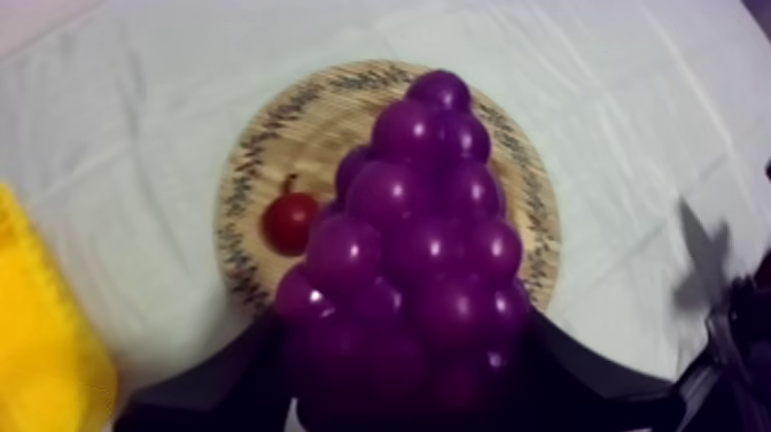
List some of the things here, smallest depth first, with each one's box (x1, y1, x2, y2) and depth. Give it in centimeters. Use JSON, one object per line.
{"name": "yellow object", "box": [0, 184, 116, 432], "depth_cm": 30.6}
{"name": "red cherry", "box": [262, 176, 319, 256], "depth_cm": 34.9}
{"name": "round wooden plate", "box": [217, 61, 560, 315], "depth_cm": 41.3}

